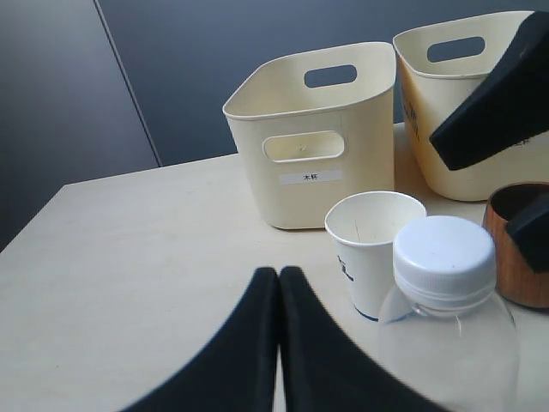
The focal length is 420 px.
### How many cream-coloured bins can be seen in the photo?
There are two cream-coloured bins.

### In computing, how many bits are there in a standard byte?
A standard byte has eight bits.

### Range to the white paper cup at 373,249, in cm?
31.3

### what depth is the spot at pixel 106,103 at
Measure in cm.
102.6

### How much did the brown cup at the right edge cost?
The photo doesn't show what the brown cup cost, so I can't tell.

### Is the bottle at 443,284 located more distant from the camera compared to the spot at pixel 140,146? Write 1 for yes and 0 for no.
0

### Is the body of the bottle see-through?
Yes, the body of the bottle is see-through.

